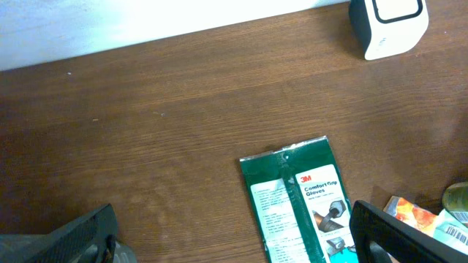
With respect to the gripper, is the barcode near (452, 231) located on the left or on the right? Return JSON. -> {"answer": "right"}
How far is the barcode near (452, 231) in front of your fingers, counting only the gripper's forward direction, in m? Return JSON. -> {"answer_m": 0.15}
